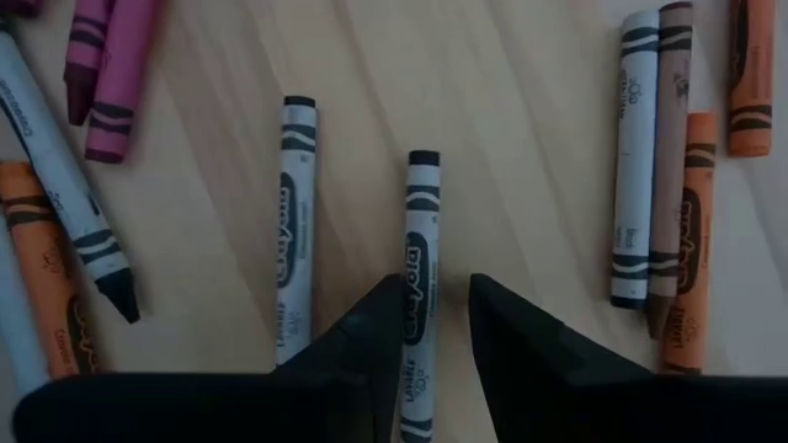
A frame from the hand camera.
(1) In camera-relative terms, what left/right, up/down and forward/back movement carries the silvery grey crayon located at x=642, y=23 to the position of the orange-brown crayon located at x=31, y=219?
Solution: 0.149 meters to the left, 0.051 meters down and 0.011 meters back
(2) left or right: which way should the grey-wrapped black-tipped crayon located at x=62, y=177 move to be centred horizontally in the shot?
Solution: right
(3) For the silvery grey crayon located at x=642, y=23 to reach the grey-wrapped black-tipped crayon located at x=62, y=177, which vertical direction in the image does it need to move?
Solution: down
